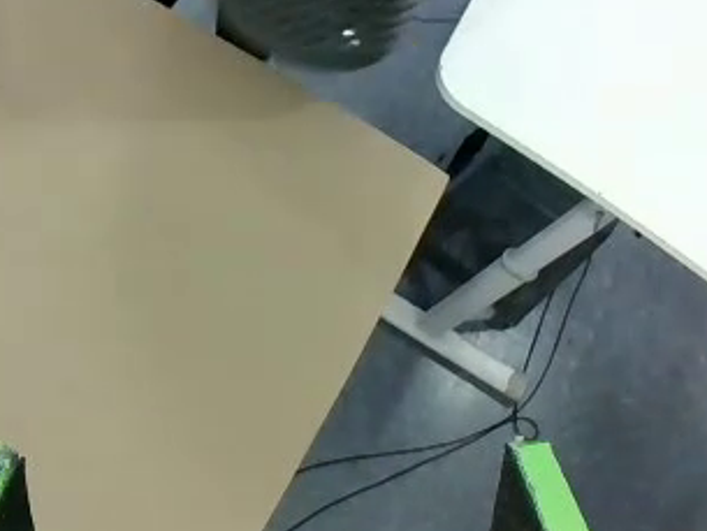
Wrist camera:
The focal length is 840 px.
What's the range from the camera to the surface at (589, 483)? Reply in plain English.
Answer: The distance between the lens and the surface at (589, 483) is 177.1 cm.
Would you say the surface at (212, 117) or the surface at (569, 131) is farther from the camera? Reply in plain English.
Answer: Given the surface at (212, 117) and the surface at (569, 131), the farther one from the lens is the surface at (569, 131).
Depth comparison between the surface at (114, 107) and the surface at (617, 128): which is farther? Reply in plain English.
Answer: Between the surface at (114, 107) and the surface at (617, 128), the more distant from the lens is the surface at (617, 128).
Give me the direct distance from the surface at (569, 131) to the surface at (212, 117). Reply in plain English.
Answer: distance from the surface at (569, 131) to the surface at (212, 117) is roughly 41.1 cm
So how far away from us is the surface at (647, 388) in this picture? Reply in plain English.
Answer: Relative to the camera, the surface at (647, 388) sits at a depth of 188.6 cm.
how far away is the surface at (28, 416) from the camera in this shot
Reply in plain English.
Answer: Measured from the camera, the surface at (28, 416) is 67.2 cm away.
